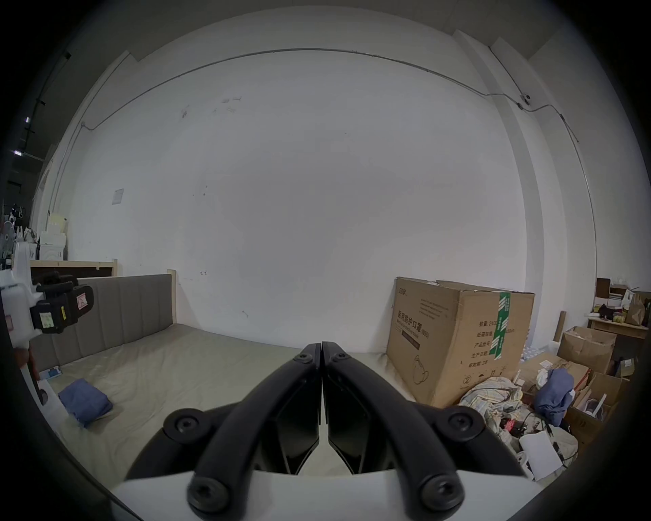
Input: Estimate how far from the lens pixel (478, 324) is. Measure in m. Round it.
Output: around 0.53 m
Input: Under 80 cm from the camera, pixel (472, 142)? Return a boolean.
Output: false
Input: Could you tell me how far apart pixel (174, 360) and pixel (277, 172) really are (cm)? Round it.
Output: around 124 cm
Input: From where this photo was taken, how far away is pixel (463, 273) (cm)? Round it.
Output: around 114 cm
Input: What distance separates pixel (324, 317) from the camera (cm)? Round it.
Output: around 115 cm
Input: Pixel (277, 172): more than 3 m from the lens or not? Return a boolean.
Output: false
